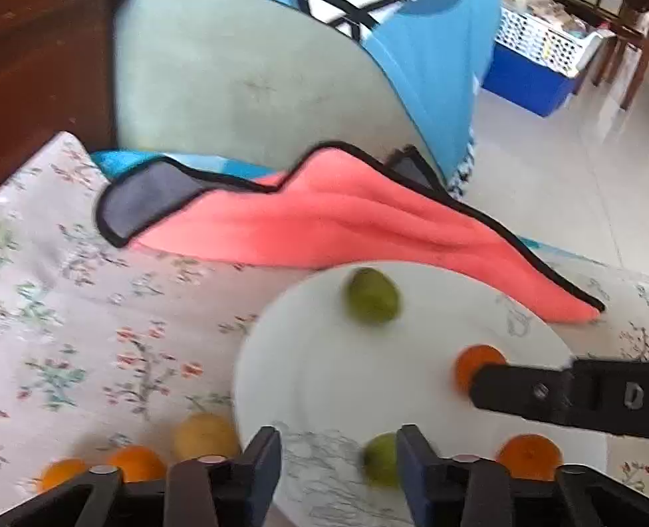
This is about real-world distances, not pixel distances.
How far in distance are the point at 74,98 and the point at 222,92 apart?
0.13m

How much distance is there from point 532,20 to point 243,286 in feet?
5.23

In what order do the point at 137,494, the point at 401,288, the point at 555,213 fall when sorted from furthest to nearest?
the point at 555,213
the point at 401,288
the point at 137,494

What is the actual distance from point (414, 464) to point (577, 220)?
3.940 feet

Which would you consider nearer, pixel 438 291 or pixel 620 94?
pixel 438 291

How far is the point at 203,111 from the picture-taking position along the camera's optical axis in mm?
416

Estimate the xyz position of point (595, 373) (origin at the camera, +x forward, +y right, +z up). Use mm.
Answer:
(113, 70, -27)

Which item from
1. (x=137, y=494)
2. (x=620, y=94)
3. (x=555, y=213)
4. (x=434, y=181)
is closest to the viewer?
(x=137, y=494)

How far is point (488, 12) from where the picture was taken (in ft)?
1.06

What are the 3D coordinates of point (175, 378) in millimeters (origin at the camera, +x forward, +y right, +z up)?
(244, -78, -58)

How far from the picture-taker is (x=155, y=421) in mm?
223

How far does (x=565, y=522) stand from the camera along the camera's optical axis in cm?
7.2

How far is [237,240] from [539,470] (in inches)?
8.75

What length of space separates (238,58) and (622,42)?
2.65 metres

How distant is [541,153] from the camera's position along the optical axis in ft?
4.53

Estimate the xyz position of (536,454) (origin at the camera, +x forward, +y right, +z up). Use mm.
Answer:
(204, 99, -87)

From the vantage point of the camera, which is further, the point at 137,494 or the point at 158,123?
the point at 158,123

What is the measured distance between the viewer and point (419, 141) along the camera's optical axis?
1.264ft

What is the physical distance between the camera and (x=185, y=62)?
1.281 feet

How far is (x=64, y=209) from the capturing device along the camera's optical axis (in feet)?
1.05

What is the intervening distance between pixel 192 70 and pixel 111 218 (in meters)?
0.15

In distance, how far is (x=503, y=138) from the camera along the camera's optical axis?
1.39 meters

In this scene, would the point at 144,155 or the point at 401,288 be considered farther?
the point at 144,155
